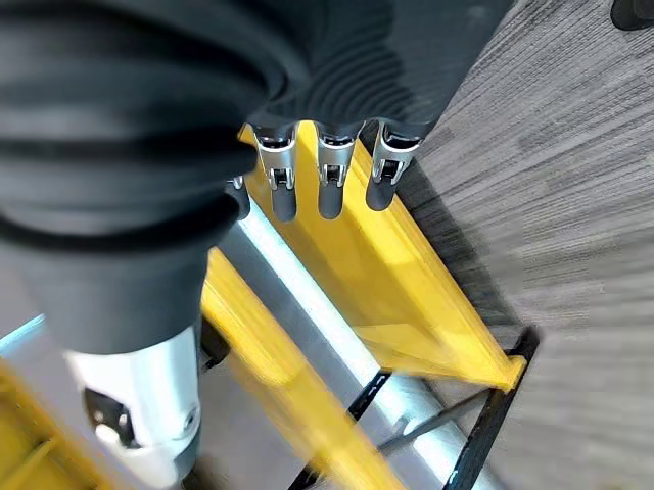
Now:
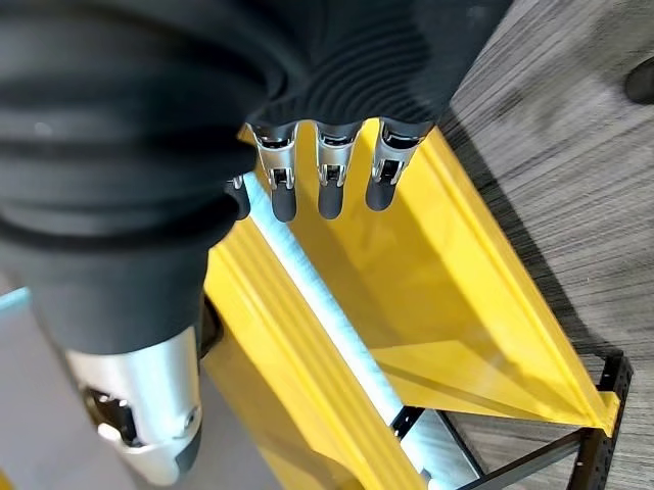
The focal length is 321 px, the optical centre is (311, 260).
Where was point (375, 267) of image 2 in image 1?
[346, 269]
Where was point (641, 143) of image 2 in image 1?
[537, 177]
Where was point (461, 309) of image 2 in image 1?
[409, 303]
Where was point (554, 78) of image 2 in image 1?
[473, 123]
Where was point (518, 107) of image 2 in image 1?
[448, 142]
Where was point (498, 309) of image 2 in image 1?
[432, 305]
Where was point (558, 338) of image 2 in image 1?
[474, 324]
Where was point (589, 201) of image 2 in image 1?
[503, 216]
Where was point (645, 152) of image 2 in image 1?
[540, 184]
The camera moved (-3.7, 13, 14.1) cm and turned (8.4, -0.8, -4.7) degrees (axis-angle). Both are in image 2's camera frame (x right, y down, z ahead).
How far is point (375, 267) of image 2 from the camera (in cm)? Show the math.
In image 1: (346, 269)
Lens distortion: small
With the camera's turn undone = (346, 269) rotated by (-8.4, 0.8, 4.7) degrees = (348, 320)
Shift in y = 320 - 267 = 53 px
Pixels from centre = 320 - 260 = 60 px
Depth = (focal length * move down - pixels from centre * move ahead) / shift = (321 * 13 - 60 * 14.1) / 53 = (4173 - 846) / 53 = 3327 / 53 = 62.8 cm
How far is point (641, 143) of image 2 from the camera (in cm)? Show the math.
In image 1: (537, 177)
Lens distortion: small
With the camera's turn undone = (537, 177) rotated by (-8.4, 0.8, 4.7) degrees = (543, 244)
Shift in y = 244 - 143 = 101 px
Pixels from centre = 244 - 260 = -16 px
Depth = (focal length * move down - pixels from centre * move ahead) / shift = (321 * 13 - (-16) * 14.1) / 101 = (4173 - (-225.6)) / 101 = 4398.6 / 101 = 43.6 cm
